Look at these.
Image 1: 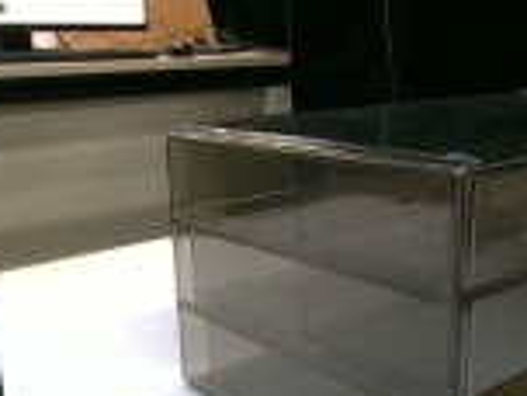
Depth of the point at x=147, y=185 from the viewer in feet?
5.1 ft.
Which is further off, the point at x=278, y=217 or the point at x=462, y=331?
The point at x=278, y=217.
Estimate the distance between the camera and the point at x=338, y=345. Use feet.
0.8 ft.
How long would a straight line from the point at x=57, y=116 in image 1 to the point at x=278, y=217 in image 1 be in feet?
4.0 ft.
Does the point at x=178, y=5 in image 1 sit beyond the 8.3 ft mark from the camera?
No.
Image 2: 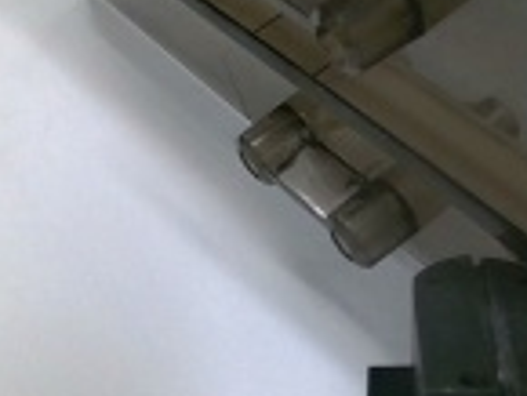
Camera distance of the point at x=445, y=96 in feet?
0.3 ft.
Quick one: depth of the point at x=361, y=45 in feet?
0.3 ft.
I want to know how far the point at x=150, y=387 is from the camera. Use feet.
0.5 ft.
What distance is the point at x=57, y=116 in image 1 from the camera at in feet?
4.7 ft.
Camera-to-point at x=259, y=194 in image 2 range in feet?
0.5 ft.
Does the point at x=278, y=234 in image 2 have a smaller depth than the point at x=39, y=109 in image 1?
Yes.
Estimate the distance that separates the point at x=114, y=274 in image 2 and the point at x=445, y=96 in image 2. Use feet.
0.3 ft.
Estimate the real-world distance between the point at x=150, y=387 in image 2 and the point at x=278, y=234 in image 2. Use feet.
0.1 ft.
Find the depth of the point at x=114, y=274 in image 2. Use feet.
0.5 ft.
